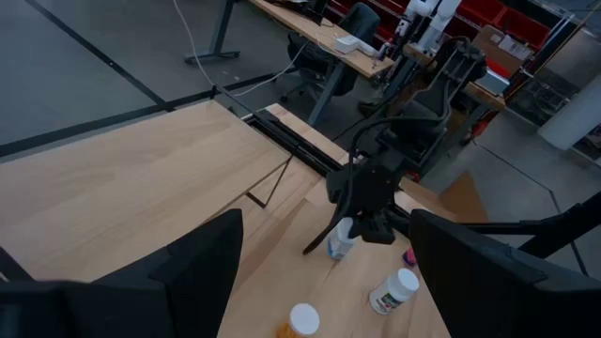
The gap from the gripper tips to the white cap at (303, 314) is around 38 cm.
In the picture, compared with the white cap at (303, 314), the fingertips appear higher.
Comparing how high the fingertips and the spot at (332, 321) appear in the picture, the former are higher.
